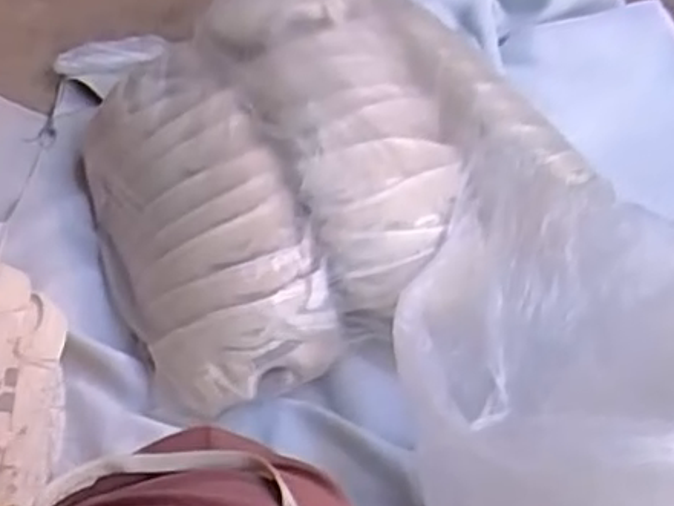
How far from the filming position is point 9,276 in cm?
65.0

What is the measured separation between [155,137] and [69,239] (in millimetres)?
156

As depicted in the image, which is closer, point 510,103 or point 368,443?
point 368,443

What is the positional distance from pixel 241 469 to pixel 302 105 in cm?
50.2

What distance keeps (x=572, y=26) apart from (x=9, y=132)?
712 mm

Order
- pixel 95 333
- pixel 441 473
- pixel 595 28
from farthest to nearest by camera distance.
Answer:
pixel 595 28 → pixel 95 333 → pixel 441 473

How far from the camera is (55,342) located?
67.6 centimetres

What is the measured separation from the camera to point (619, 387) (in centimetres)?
67.7

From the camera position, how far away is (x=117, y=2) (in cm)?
121.9

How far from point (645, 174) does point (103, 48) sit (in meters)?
0.663

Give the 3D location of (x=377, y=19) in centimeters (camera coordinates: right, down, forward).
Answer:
(3.8, -22.8, 91.6)

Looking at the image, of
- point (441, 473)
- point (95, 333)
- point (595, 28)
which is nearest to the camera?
point (441, 473)

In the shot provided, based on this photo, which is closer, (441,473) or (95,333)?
(441,473)

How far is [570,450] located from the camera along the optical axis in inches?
22.52

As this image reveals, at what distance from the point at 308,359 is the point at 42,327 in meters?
0.237

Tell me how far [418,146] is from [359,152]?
56mm

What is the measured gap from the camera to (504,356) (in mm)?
775

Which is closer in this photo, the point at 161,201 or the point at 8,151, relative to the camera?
the point at 161,201

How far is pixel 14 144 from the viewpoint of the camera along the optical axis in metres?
1.005

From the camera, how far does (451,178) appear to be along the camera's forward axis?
844 mm

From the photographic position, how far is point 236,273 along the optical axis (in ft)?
2.530

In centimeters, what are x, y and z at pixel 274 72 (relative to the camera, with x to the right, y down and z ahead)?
(-5.7, -16.5, 84.5)

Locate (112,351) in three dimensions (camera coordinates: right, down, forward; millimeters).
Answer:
(-203, 90, 813)
